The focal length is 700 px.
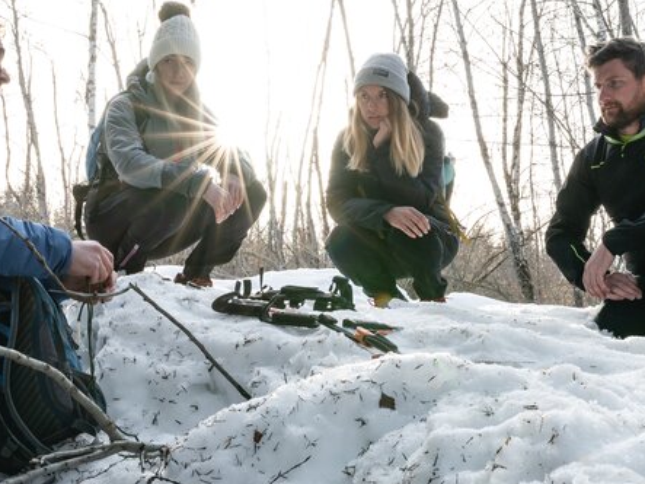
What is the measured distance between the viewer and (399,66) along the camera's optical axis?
4.57m

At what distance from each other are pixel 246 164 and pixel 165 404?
7.61 feet

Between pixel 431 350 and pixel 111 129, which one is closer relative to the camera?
pixel 431 350

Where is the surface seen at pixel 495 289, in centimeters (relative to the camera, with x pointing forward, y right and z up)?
(793, 195, -53)

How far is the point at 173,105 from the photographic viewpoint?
457cm

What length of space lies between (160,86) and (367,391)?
313cm

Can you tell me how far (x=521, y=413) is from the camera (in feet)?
5.57

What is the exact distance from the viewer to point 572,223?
4.04m

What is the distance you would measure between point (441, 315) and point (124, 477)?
2130mm

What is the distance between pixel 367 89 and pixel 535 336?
2.21m

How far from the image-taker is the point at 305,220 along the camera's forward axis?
1474 cm

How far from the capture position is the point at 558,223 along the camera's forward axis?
13.3 feet

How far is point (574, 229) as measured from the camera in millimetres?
4041

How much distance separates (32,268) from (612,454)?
1.73 m

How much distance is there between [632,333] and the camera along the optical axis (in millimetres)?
3622

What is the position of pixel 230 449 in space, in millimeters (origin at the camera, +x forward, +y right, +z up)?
(1915, -249, -562)

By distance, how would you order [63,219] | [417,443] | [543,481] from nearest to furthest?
[543,481] → [417,443] → [63,219]

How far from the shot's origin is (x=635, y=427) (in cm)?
167

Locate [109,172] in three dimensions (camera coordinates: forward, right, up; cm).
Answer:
(450, -136, 45)

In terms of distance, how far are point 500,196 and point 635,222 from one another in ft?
17.9

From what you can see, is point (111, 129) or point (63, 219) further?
point (63, 219)

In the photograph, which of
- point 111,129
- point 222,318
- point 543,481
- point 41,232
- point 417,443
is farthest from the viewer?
point 111,129

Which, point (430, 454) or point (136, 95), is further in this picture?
point (136, 95)
